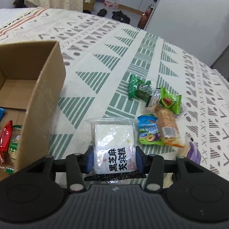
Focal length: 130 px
farther of the patterned tablecloth near <108, 57> and the blue-green packet near <149, 131>	patterned tablecloth
distance camera to the open cardboard box near <46, 98> (centimeters)	14.0
foreground pick, the biscuit pack near <166, 121> vs the spot at pixel <157, 104>	biscuit pack near <166, 121>
distance between the open cardboard box near <46, 98> and the patterned tablecloth near <108, 57> (centimeters)	23.2
the spot at pixel <196, 29> distance from lens (centimeters)	97.1
